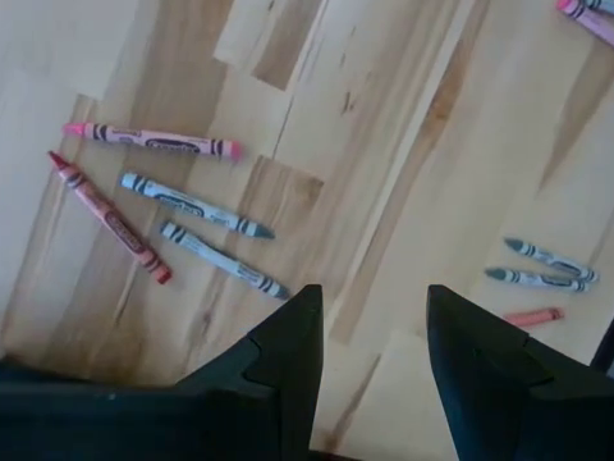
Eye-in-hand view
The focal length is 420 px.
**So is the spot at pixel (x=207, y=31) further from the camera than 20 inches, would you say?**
no

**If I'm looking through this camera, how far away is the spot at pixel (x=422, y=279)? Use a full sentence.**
The z-distance from the camera to the spot at pixel (x=422, y=279) is 11.3 inches.

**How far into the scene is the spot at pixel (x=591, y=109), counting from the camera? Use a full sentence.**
Looking through the camera, the spot at pixel (x=591, y=109) is about 11.1 inches away.

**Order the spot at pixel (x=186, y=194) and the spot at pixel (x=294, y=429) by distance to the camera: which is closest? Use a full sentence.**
Checking the spot at pixel (x=186, y=194) against the spot at pixel (x=294, y=429), the one with less depth is the spot at pixel (x=294, y=429).

